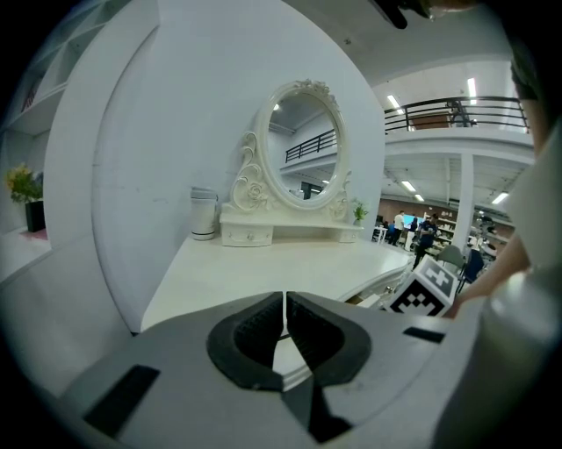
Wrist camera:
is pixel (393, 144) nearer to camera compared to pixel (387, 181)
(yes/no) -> Yes
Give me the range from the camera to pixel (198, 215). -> 40.1 cm
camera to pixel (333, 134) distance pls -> 68.0 cm
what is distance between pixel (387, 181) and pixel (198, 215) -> 566.9 cm
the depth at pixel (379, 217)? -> 516.7 cm
